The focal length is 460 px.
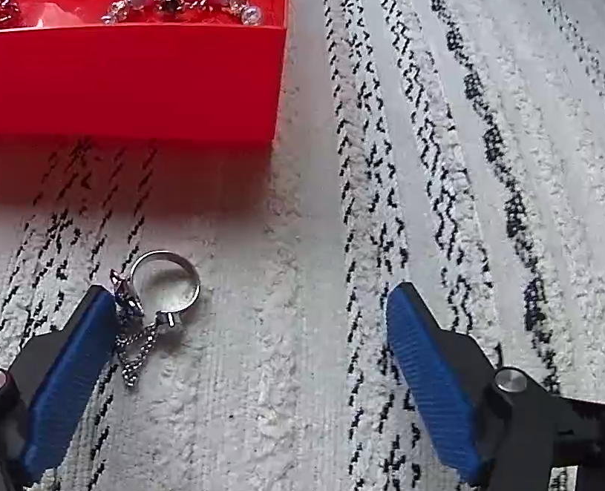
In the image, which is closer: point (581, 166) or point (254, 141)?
point (254, 141)

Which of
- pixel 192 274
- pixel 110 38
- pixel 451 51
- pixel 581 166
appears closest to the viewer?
pixel 110 38

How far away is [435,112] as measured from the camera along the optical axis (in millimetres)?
177

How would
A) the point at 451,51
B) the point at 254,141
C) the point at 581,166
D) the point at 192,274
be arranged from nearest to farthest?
the point at 192,274
the point at 254,141
the point at 581,166
the point at 451,51

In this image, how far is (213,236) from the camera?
5.51 inches

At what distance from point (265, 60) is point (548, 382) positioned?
134 mm

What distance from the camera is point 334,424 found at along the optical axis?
4.67 inches

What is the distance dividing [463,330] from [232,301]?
0.071 meters

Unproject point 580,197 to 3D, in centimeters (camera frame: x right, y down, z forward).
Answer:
(11.7, -1.5, 16.5)

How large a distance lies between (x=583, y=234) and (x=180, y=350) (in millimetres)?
152

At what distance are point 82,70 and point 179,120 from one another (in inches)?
1.42

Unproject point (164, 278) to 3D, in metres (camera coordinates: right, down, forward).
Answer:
(-0.041, 0.010, 0.131)

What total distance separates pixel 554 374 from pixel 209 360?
0.109 m

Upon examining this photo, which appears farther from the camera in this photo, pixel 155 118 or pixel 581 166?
pixel 581 166

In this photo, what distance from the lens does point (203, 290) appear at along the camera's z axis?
0.132 meters

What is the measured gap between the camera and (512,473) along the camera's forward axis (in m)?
0.059

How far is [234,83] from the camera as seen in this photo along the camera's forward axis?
0.126m

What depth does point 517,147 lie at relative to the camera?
0.173 meters

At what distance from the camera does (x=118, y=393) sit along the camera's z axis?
0.376 ft

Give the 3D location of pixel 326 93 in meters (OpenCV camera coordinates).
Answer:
(0.010, -0.060, 0.175)

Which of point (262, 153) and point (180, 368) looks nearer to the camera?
point (180, 368)

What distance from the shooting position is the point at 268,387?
0.396ft

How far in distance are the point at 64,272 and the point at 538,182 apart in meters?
0.176
